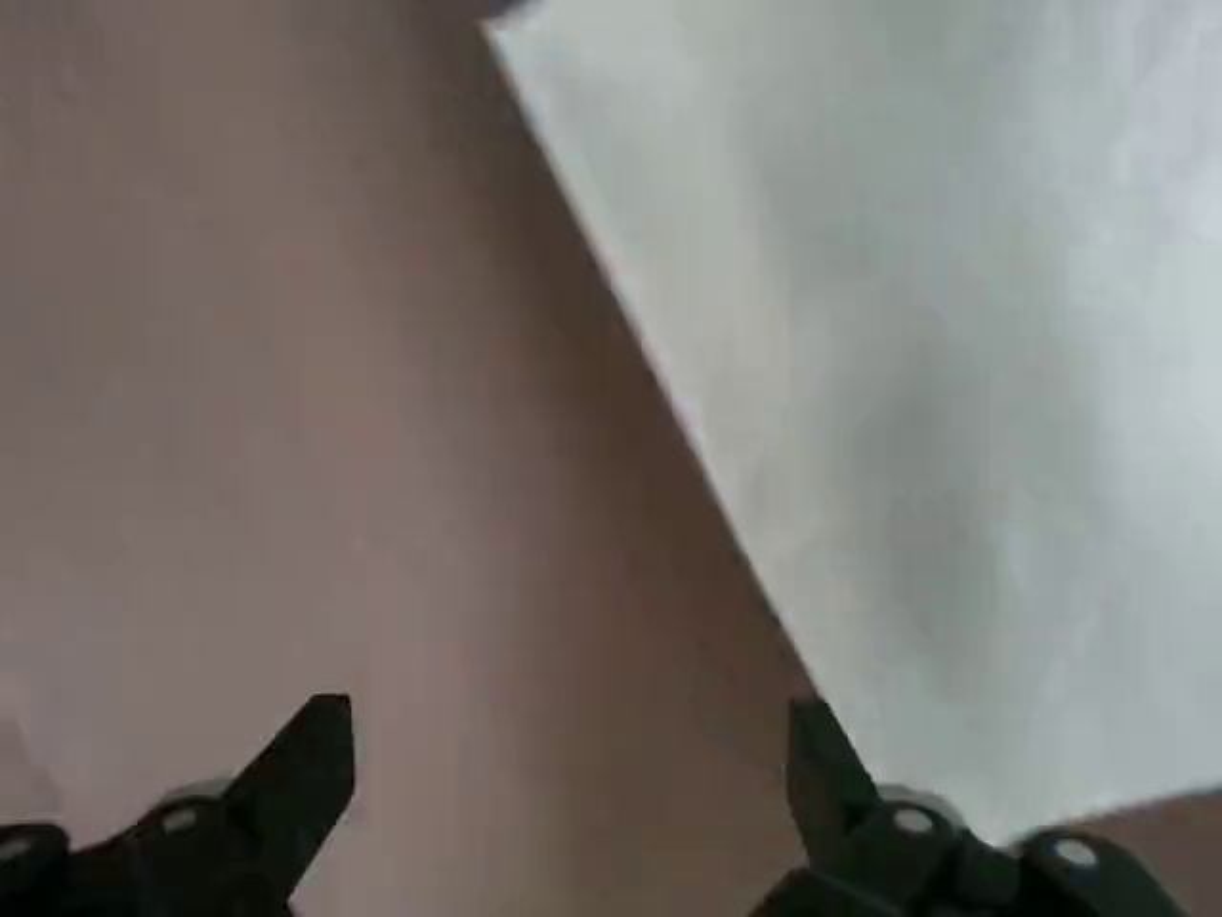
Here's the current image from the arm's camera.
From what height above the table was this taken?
35.8 cm.

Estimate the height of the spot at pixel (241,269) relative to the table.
0.0 cm.

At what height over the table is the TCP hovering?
22.8 cm.

